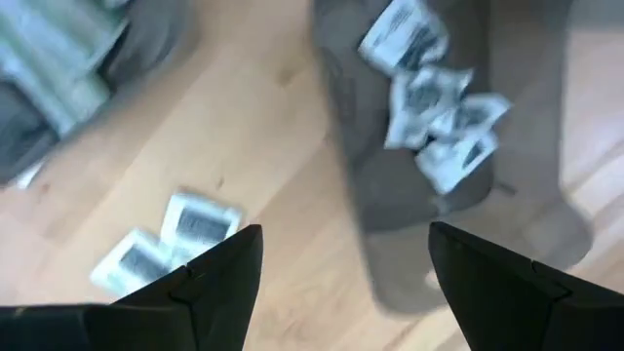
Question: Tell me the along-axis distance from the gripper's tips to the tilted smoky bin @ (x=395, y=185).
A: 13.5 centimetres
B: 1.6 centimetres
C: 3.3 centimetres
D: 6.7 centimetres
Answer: A

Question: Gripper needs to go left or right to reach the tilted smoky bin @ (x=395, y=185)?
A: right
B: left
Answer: A

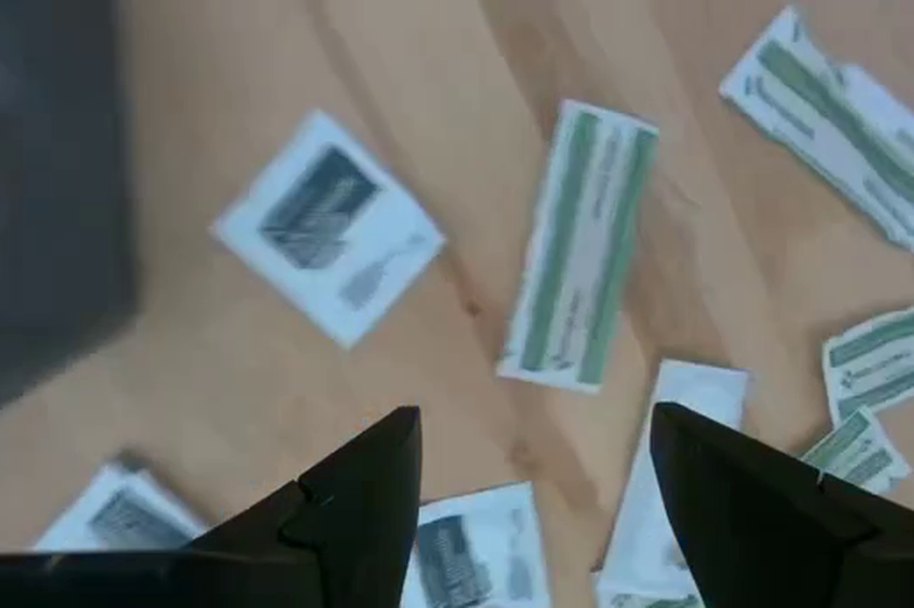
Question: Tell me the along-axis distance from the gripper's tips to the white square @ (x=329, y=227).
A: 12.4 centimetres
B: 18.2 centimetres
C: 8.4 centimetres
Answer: C

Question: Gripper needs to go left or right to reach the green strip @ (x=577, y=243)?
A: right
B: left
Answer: A

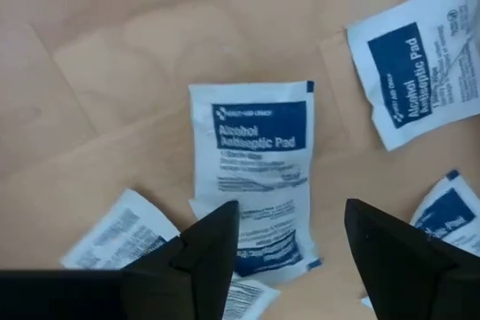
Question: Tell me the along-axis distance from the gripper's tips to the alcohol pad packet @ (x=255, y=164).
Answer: 1.1 centimetres.

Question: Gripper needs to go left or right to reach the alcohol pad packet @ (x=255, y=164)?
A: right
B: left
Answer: B

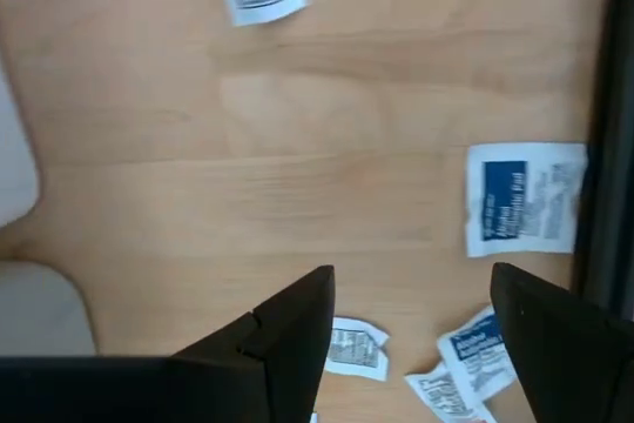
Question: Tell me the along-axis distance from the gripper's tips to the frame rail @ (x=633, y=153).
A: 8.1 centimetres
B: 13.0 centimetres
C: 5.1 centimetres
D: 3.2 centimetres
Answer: C

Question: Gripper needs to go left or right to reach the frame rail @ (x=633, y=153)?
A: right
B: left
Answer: A

